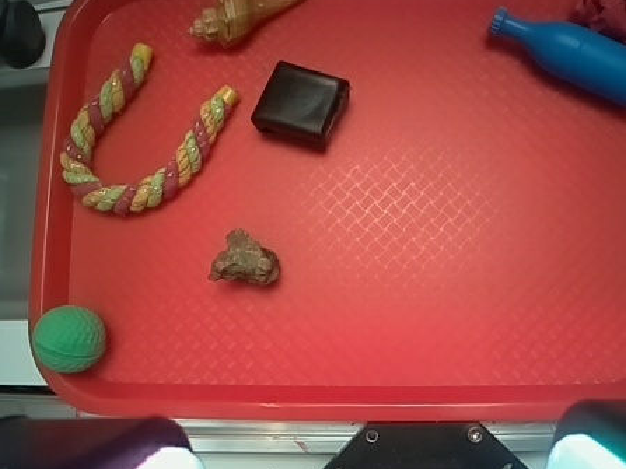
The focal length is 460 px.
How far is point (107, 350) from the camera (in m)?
0.306
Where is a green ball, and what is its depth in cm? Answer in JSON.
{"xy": [69, 332], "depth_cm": 27.4}
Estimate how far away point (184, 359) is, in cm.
30.3
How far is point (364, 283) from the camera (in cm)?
30.2
